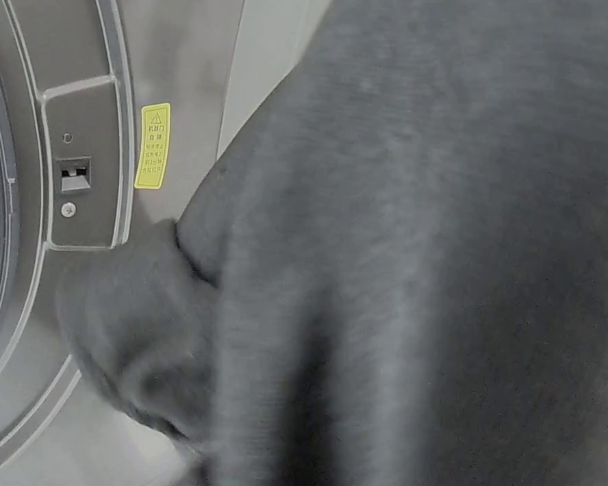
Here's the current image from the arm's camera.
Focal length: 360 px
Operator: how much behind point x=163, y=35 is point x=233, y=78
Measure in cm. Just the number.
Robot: 5.8
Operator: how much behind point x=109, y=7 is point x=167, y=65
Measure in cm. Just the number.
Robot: 3.9
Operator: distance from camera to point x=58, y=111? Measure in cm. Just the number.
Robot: 16.9
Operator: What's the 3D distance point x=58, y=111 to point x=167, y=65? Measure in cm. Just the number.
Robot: 6.7
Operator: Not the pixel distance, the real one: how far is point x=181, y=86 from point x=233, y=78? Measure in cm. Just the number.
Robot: 4.6
